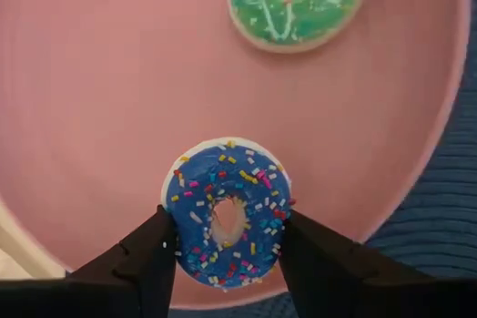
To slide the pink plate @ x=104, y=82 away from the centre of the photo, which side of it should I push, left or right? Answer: right
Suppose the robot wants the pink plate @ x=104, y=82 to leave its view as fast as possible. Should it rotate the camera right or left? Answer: right
